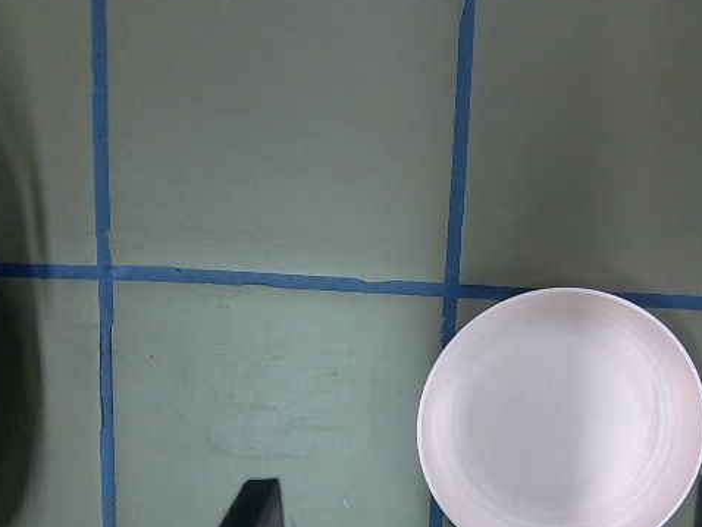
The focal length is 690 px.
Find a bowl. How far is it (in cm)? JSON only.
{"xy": [561, 424], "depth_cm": 49.2}
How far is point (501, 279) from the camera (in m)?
0.478
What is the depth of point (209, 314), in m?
0.480
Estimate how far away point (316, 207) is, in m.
0.468
